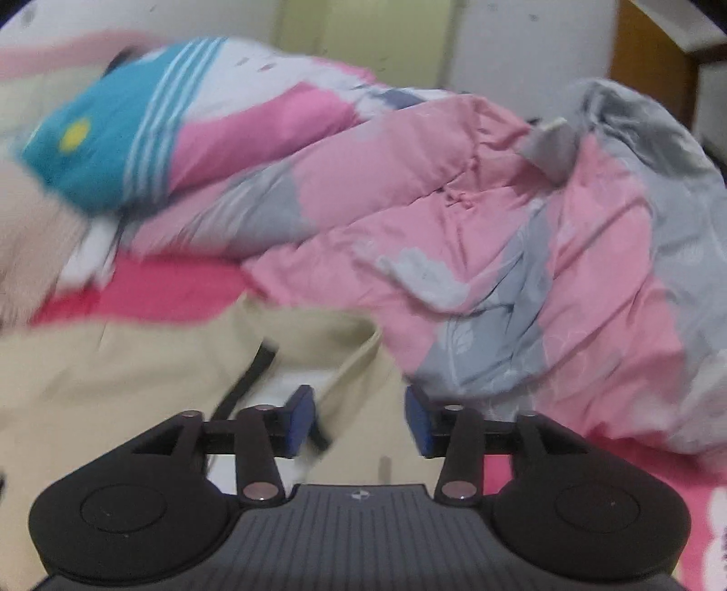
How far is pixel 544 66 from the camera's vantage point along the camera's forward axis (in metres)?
1.430

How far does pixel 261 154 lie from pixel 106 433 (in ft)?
1.371

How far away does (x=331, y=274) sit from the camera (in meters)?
0.384

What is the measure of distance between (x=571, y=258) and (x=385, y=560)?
1.081ft

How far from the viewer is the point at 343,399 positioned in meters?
0.255

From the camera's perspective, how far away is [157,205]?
43.3cm

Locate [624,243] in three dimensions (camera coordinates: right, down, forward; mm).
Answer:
(269, -71, 265)

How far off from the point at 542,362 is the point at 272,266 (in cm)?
32.0

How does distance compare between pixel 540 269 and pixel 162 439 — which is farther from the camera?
pixel 540 269

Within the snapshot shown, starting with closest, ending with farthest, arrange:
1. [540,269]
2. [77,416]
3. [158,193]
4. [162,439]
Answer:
[162,439] < [77,416] < [540,269] < [158,193]

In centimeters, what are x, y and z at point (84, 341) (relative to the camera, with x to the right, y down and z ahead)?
(-29.0, 3.0, 26.8)

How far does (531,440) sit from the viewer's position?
7.2cm

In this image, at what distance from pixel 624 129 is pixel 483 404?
0.431 metres

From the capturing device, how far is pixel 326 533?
50 mm

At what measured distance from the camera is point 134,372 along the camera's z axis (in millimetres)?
264

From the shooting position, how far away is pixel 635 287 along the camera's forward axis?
244 mm

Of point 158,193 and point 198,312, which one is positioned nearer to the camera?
point 198,312

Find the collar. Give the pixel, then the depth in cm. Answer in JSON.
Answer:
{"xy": [345, 350], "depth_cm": 28.5}
